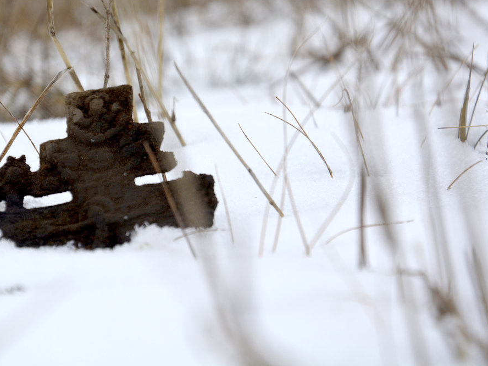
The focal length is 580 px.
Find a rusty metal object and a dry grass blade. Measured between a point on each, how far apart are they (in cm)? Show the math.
Rusty metal object: at (97, 180), depth ≈ 23.4 cm
Dry grass blade: at (227, 142), depth ≈ 23.0 cm
Offset in the image plane ≈ 5.5 cm
Depth offset = 23.4 - 23.0 = 0.4 cm
Distance = √(offset in the image plane² + depth offset²) = √(5.5² + 0.4²) = 5.5 cm
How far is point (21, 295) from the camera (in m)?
0.190
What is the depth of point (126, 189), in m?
0.234
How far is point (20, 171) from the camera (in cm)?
22.8
